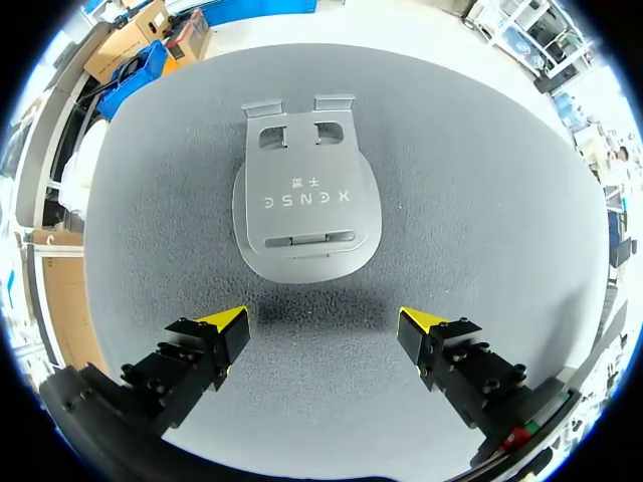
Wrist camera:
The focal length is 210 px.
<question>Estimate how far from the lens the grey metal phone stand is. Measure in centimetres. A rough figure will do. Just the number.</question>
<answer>10</answer>
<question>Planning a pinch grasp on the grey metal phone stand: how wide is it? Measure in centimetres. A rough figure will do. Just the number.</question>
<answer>8</answer>
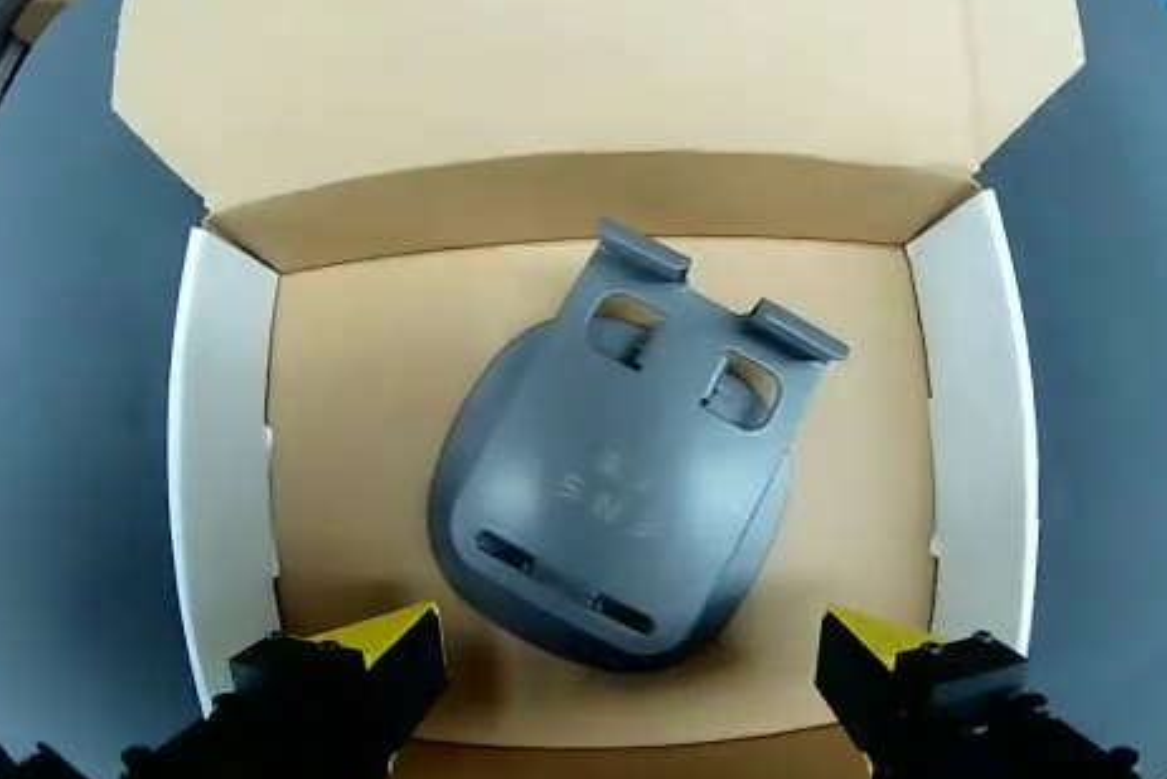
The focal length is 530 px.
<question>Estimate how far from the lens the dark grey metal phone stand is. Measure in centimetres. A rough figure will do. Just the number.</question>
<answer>11</answer>
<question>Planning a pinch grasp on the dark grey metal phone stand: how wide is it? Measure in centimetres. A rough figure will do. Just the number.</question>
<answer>8</answer>
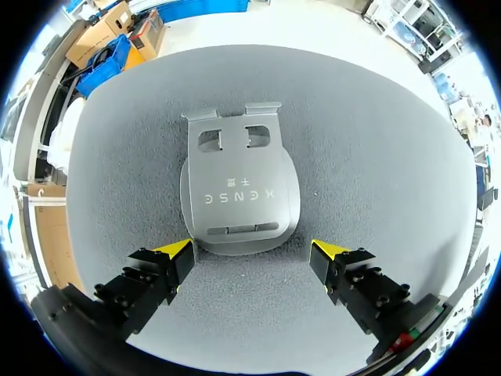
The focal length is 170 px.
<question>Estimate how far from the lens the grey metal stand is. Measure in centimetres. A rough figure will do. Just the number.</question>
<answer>10</answer>
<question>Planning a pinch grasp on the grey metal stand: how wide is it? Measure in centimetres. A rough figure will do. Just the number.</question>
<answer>8</answer>
